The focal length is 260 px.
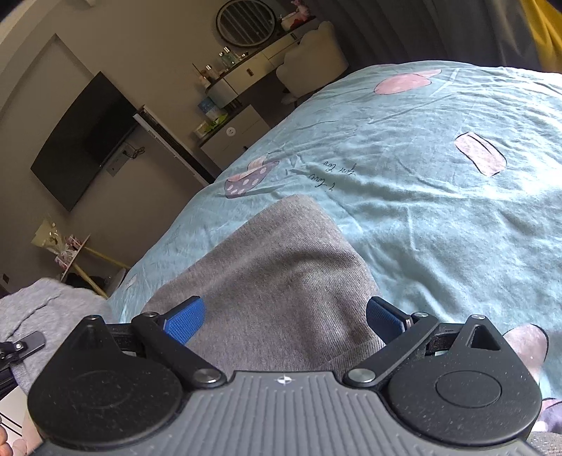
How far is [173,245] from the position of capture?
22.17 inches

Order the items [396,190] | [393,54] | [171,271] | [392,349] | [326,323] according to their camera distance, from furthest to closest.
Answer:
[393,54]
[171,271]
[396,190]
[326,323]
[392,349]

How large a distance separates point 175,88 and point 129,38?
0.58 meters

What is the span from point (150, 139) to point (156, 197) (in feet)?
1.47

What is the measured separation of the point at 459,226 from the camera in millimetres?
171

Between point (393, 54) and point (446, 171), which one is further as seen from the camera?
point (393, 54)

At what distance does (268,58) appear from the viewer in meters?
1.26

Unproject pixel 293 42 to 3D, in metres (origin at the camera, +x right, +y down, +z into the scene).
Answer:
(0.047, -1.169, 1.251)

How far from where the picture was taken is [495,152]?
185 mm

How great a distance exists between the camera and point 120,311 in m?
0.56

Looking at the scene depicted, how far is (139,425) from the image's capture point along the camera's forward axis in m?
0.04

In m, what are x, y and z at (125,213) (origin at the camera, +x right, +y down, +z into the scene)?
(-1.246, -0.195, 1.777)

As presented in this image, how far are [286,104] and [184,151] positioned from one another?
2.284 ft

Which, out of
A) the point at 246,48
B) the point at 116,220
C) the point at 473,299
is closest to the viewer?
the point at 473,299

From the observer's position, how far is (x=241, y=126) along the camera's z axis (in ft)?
4.58

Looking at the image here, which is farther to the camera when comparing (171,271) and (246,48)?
(246,48)

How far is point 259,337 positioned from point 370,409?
181 mm

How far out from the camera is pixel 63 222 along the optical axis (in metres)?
1.57

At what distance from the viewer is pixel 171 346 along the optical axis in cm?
6.9

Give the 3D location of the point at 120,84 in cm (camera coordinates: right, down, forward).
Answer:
(-113.9, -107.0, 131.4)

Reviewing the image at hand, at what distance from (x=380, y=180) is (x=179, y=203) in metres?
1.84

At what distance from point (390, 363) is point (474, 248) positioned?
0.467 feet
